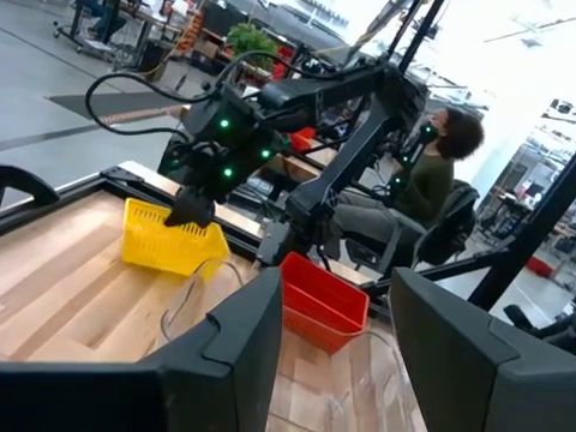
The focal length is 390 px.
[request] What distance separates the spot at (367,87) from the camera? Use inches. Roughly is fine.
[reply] Estimated at 24 inches.
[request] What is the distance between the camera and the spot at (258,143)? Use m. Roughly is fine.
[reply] 0.52 metres.
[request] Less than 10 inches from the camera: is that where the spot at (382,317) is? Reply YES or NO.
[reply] NO
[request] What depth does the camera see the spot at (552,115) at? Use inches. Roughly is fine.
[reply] About 173 inches from the camera.
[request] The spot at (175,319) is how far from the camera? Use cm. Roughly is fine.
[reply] Roughly 51 centimetres.
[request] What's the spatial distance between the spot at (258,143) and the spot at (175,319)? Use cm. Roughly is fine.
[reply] ~26 centimetres
